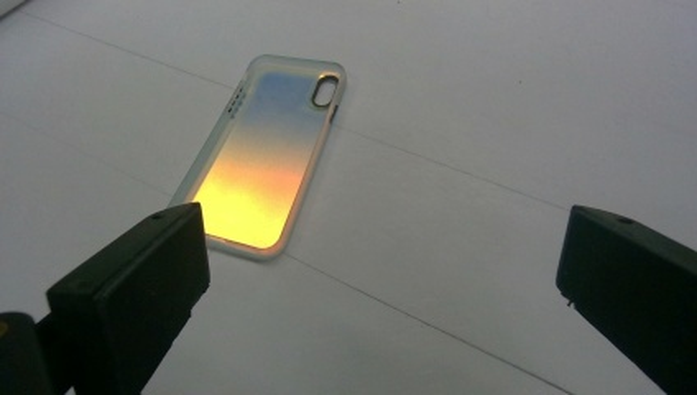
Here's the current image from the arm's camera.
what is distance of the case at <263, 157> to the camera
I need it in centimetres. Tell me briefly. I'd estimate 23.4 cm.
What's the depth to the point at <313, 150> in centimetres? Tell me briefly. Approximately 23.5 cm.
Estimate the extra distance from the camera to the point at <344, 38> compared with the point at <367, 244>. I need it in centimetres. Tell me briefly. That's about 8.5 cm.
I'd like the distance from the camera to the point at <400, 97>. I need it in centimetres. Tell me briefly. Looks like 25.2 cm.
